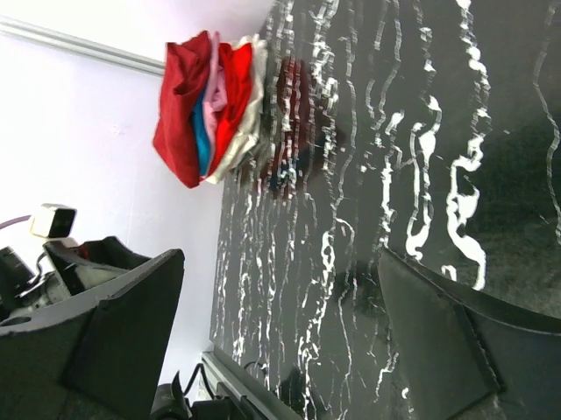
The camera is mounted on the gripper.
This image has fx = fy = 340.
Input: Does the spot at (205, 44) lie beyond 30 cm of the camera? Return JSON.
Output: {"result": true}
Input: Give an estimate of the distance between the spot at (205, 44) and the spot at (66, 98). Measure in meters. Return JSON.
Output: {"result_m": 0.399}
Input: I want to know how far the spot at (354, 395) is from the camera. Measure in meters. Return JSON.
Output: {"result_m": 0.294}
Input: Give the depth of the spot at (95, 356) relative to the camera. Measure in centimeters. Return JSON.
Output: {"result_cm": 8.1}
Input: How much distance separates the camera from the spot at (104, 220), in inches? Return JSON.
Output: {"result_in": 31.8}
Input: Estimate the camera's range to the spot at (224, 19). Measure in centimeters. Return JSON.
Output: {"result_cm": 74.4}
